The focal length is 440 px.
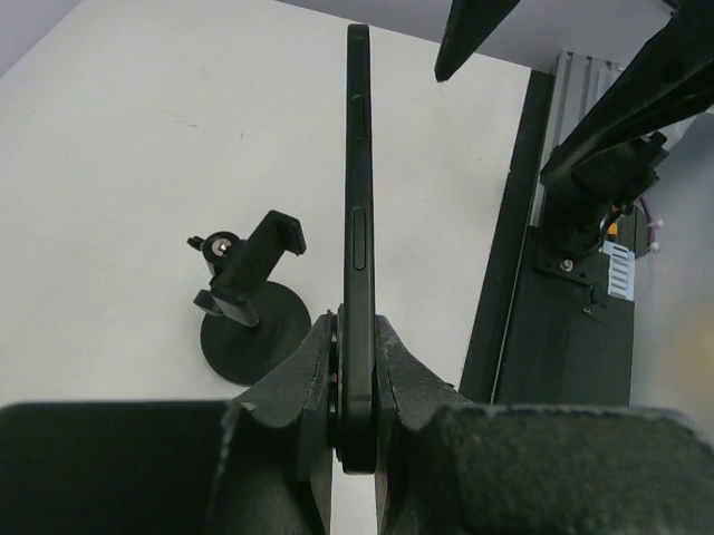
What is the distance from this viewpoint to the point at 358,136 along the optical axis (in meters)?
0.131

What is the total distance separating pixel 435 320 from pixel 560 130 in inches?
13.53

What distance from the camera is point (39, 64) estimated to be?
60.7 cm

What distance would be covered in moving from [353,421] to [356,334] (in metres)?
0.020

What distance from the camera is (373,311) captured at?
10.8 centimetres

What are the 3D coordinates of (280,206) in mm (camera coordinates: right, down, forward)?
(-95, -81, 524)

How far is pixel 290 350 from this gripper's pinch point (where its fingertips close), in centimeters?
30.2

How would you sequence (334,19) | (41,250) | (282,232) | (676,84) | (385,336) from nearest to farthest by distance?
(385,336) < (676,84) < (282,232) < (41,250) < (334,19)

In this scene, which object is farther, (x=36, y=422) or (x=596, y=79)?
(x=596, y=79)

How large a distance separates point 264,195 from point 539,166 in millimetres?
356

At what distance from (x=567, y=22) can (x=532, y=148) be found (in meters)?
0.223

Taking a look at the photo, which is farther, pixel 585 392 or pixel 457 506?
pixel 585 392

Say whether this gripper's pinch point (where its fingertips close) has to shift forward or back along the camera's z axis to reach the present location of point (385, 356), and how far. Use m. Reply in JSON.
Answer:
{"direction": "back", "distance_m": 0.045}

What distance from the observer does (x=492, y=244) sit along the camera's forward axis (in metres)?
0.518

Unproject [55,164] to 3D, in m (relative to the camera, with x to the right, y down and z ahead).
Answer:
(-0.375, -0.136, 0.533)

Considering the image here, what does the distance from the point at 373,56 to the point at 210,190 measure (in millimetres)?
326

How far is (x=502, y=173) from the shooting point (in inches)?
22.30

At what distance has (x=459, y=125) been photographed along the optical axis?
0.599 meters

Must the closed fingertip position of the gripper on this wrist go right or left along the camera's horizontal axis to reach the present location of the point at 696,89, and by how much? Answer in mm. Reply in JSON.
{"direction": "right", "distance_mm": 143}

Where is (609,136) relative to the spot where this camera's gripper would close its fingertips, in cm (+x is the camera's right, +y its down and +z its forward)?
(12.0, -8.2, 5.5)

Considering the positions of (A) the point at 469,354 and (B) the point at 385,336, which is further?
(A) the point at 469,354

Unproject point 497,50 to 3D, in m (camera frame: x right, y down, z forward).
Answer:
(0.224, -0.366, 0.709)

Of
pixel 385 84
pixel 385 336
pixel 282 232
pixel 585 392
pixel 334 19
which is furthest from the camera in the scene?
pixel 334 19

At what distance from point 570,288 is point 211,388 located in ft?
1.311

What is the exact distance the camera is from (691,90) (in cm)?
18.2

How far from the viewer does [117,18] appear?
0.660m

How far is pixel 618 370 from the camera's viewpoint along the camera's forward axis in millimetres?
451
